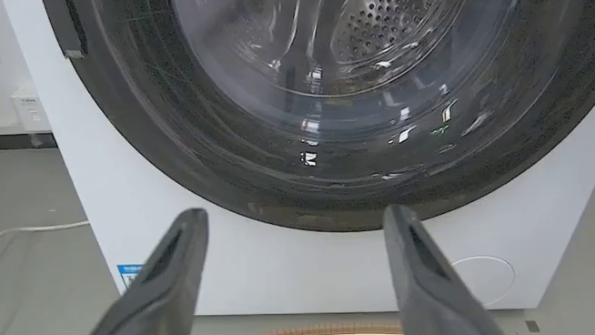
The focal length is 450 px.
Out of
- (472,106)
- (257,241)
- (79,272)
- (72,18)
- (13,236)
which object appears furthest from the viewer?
(13,236)

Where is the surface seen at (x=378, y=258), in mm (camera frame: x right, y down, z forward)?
(104, 119, 569)

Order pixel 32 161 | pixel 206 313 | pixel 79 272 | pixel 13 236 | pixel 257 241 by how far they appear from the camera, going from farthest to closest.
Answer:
pixel 32 161 → pixel 13 236 → pixel 79 272 → pixel 206 313 → pixel 257 241

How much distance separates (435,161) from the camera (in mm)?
436

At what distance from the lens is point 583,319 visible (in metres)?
0.645

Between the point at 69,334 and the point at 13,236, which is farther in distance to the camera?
the point at 13,236

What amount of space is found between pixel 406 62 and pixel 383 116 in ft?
0.193

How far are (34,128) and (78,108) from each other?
760 millimetres

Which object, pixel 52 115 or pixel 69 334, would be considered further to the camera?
pixel 69 334

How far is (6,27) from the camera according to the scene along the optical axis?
0.965m

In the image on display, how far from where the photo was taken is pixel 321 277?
59.0 centimetres

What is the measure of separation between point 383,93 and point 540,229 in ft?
0.891

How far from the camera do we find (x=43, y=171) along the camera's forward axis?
1.064 m

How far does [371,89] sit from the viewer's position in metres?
0.473

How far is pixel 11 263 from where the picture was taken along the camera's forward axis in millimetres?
811

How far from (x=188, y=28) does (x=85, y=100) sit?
0.422 ft

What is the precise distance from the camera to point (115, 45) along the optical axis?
397 mm

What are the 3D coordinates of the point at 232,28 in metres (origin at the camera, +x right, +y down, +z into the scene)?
(-0.065, -0.134, 0.439)

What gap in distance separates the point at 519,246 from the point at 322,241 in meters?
0.254

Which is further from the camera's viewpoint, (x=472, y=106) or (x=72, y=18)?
(x=472, y=106)

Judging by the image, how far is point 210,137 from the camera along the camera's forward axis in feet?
1.460

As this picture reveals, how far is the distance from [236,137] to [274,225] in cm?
13.7

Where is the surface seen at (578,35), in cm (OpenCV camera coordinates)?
(23.2, -10.9, 36.5)
